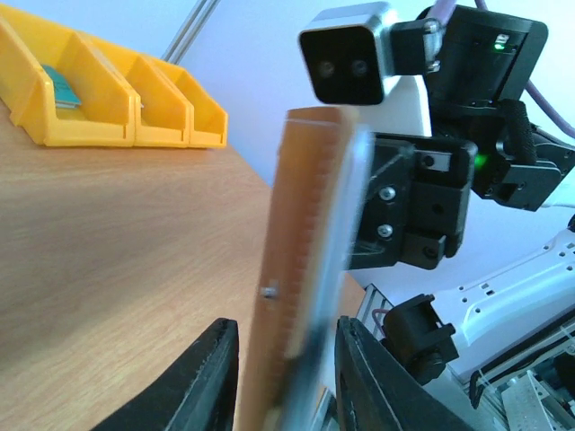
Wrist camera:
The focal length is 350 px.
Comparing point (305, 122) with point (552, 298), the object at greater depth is point (552, 298).
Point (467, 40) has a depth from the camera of 21 centimeters.
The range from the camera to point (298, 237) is 8 centimeters.
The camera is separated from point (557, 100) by 60 centimeters.
